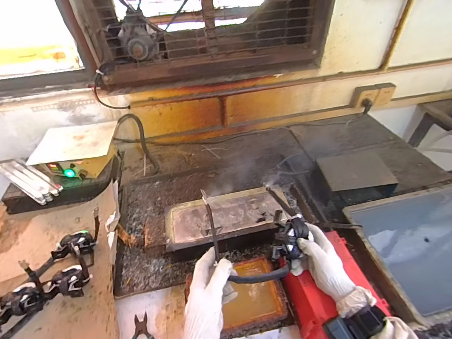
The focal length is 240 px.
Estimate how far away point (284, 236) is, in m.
0.480
